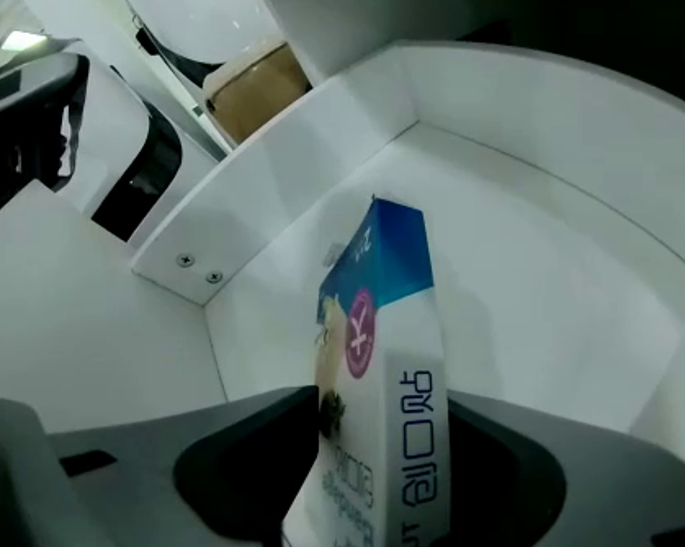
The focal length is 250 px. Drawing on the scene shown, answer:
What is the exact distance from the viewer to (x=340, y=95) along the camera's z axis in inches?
6.76

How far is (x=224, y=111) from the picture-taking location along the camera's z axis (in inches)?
9.63

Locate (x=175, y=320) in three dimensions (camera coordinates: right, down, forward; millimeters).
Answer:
(-136, 39, 183)

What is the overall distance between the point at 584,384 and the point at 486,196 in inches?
4.89

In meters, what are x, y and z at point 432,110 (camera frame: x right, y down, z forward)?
(0.077, -0.145, 0.185)

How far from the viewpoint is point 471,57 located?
11.4 centimetres

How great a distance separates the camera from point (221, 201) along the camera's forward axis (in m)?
0.181

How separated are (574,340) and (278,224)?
226mm

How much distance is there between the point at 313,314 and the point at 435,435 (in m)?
0.116

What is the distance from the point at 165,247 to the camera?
17.8 cm

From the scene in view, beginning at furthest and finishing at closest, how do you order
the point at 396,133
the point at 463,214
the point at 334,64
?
the point at 396,133, the point at 334,64, the point at 463,214

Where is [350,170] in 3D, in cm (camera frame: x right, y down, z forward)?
(0.6, -9.5, 21.6)

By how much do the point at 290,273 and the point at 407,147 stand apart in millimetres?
149

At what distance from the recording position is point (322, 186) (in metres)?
0.215

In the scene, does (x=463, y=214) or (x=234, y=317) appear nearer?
(x=463, y=214)

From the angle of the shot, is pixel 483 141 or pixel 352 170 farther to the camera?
pixel 352 170

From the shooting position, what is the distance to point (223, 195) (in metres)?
0.179

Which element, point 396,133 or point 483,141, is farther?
point 396,133

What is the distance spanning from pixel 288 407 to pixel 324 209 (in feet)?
0.543

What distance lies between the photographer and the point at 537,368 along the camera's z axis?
0.302 feet

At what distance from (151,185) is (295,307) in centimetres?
54.8

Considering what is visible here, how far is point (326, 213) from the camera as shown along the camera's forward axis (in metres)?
0.207

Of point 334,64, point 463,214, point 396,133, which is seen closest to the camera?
point 463,214
